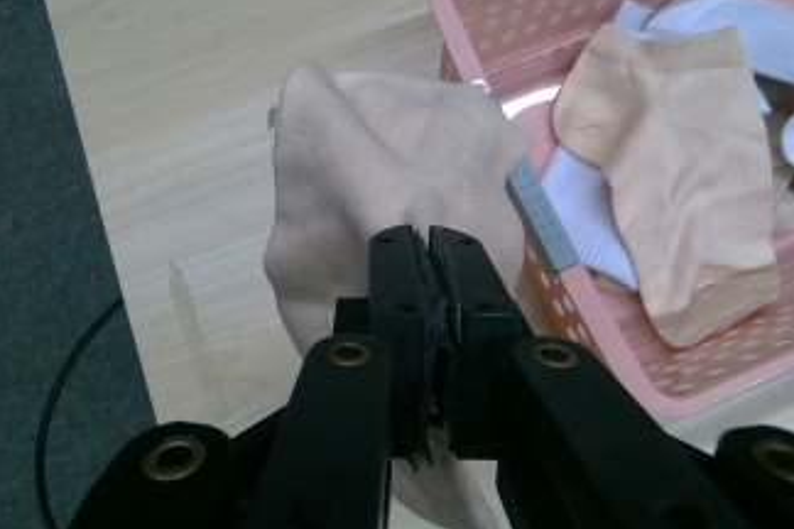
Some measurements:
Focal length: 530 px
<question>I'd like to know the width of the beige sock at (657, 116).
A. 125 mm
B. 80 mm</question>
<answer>B</answer>
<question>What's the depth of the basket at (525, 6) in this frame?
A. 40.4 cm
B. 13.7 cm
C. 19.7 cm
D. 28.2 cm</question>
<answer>D</answer>
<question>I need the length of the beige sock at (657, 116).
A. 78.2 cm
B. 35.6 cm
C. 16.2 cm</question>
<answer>C</answer>
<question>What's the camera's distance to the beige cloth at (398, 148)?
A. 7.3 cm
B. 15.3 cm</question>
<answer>B</answer>
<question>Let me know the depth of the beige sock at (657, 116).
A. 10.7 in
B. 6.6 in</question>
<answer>A</answer>
